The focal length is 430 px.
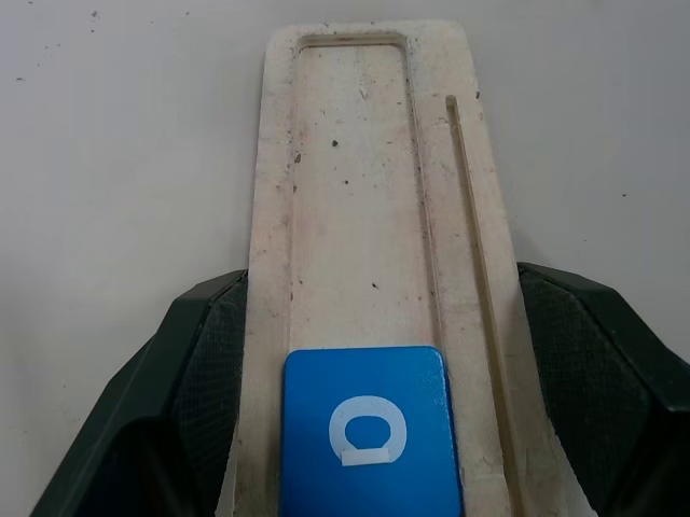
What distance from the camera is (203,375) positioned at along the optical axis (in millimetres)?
69

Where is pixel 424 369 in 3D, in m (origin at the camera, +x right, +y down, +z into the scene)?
(0.016, 0.022, 0.086)

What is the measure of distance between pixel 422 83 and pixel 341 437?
9.6 centimetres

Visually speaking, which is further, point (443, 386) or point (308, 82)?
point (308, 82)

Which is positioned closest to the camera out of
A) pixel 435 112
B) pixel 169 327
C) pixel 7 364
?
pixel 169 327

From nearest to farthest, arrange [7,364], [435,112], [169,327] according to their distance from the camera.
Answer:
[169,327] → [7,364] → [435,112]

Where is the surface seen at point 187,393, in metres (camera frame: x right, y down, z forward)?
(-0.024, 0.020, 0.063)

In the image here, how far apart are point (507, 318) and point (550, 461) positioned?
2.9cm

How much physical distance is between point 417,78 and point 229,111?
0.055m

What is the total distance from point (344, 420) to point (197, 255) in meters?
0.055

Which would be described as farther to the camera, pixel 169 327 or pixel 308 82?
pixel 308 82

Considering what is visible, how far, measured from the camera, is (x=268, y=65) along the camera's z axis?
0.414ft

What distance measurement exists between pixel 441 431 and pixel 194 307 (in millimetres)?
52

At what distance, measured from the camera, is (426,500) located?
0.076m

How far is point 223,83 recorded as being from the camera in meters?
0.124

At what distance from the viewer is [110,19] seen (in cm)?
13.4

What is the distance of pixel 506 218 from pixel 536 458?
0.174 feet

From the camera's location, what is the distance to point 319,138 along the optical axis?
11.7 centimetres

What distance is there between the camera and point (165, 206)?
110mm

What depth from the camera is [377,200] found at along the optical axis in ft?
0.358

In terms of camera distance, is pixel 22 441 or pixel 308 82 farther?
pixel 308 82

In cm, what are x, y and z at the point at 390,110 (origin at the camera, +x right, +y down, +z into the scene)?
(1.2, -4.3, 12.0)

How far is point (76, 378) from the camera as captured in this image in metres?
0.094
